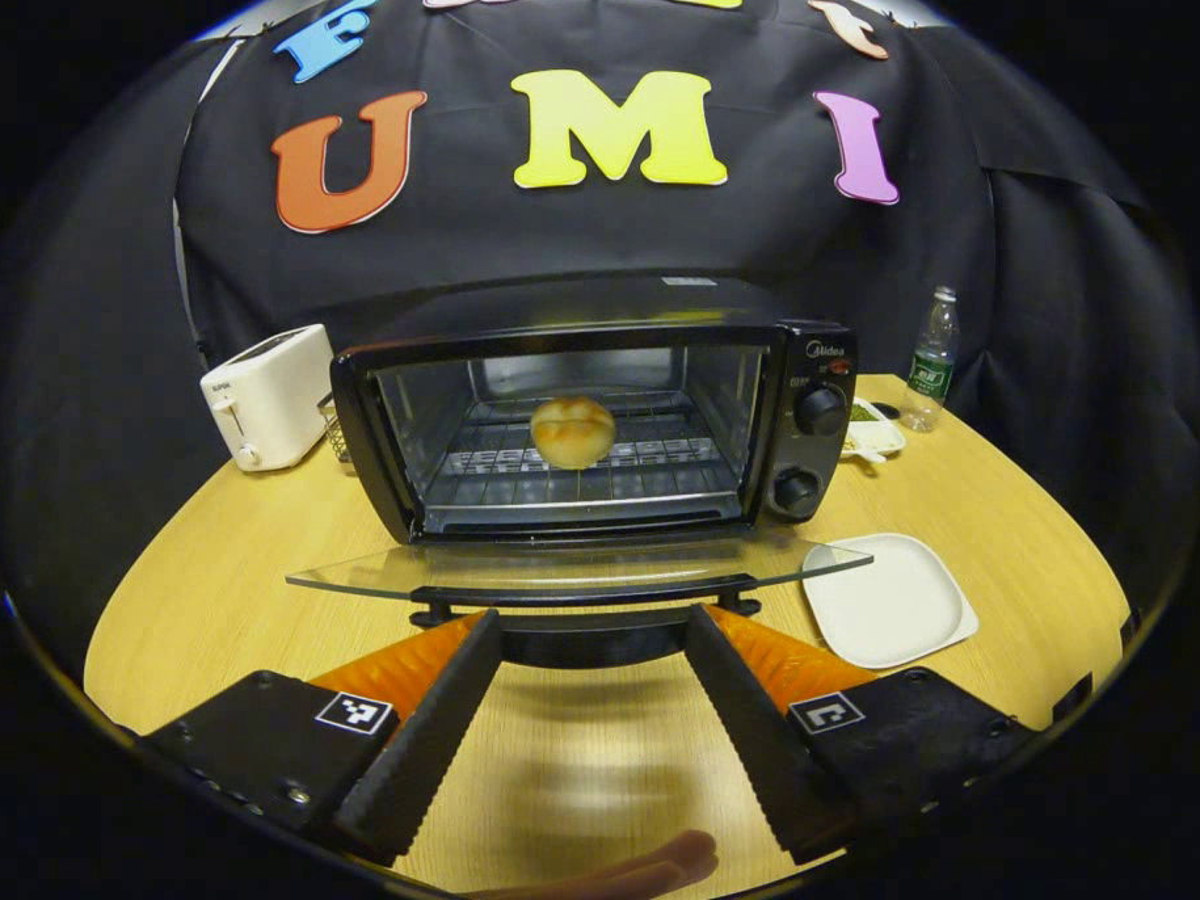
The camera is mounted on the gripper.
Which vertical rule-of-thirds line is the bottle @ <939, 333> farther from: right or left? left
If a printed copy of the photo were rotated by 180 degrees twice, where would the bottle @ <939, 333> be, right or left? right
